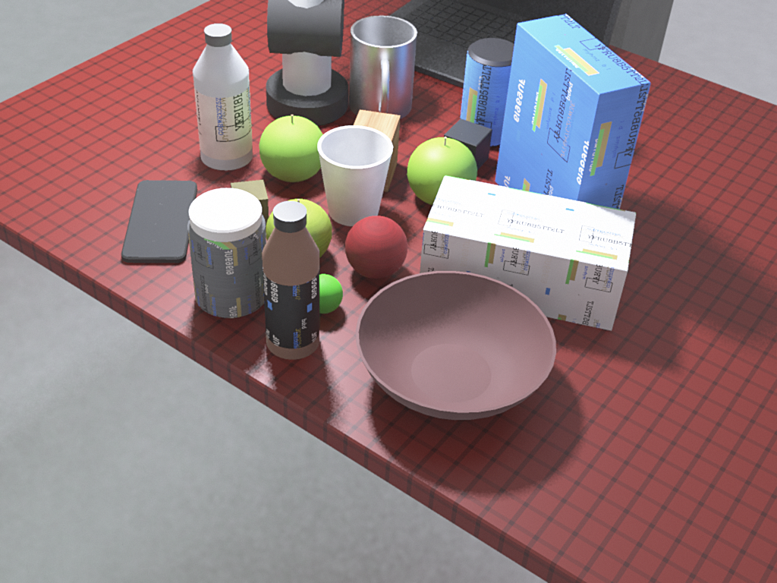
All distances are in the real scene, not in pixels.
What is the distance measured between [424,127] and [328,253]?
284mm

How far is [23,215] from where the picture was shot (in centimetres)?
115.0

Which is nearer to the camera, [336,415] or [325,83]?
[336,415]

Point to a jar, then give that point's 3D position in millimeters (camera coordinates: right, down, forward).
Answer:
(227, 252), at (-154, -37, 976)

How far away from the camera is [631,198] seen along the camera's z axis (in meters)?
1.227

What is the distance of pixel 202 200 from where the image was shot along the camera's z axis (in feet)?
3.265

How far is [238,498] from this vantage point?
195.9 centimetres

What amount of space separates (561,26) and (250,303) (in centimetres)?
44.6

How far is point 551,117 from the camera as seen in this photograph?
1.087m

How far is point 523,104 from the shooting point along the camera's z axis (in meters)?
1.131

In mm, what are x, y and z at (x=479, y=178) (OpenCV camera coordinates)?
(112, -138, 1244)

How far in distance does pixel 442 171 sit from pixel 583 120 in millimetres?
181

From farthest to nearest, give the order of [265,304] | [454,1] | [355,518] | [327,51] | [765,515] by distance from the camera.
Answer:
[355,518], [454,1], [327,51], [265,304], [765,515]

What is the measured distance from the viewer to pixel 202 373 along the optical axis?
219.7 centimetres

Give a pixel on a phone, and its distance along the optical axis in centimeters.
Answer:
[159, 222], 113.9 centimeters

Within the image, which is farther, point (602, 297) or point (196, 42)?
point (196, 42)

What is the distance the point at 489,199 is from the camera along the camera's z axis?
107.4 cm

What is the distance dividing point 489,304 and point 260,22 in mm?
699

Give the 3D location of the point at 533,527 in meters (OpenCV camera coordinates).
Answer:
(0.124, 0.201, 0.868)
